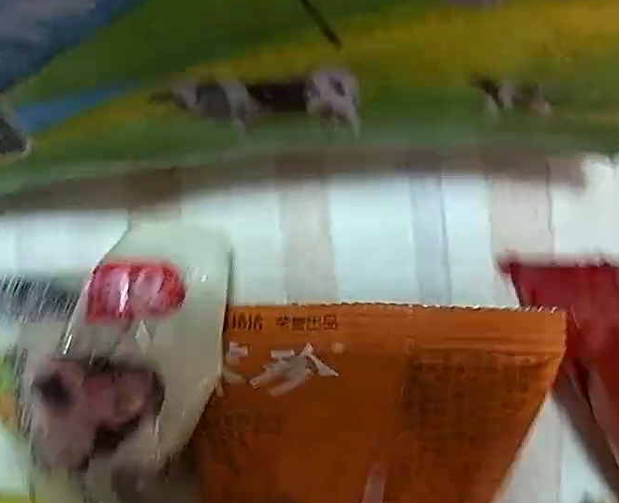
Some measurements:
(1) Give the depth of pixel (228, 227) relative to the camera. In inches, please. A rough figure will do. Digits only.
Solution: 5
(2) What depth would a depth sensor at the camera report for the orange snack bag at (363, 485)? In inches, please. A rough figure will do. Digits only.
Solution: 3
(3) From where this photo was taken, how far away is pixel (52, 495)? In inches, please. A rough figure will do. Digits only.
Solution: 4
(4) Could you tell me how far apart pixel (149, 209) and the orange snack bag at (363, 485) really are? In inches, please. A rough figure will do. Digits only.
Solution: 3
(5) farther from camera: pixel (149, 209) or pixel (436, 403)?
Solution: pixel (149, 209)
